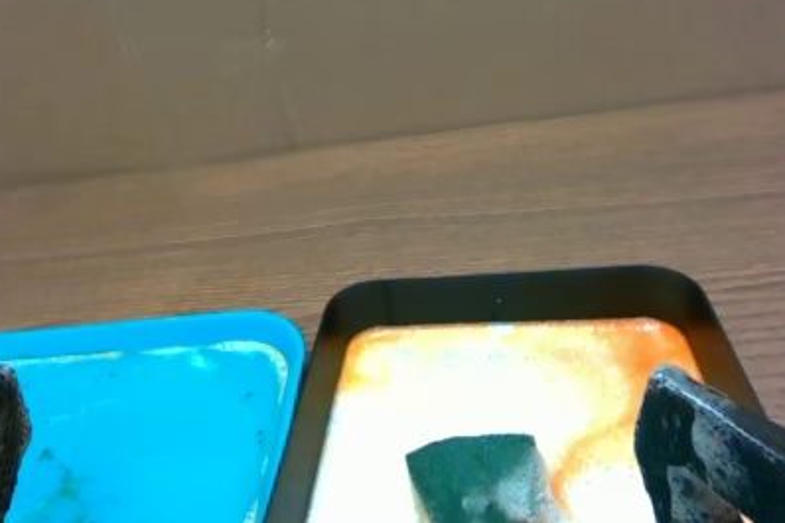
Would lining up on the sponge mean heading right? yes
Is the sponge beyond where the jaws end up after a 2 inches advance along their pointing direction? yes
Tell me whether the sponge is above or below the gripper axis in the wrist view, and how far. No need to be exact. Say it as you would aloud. five inches down
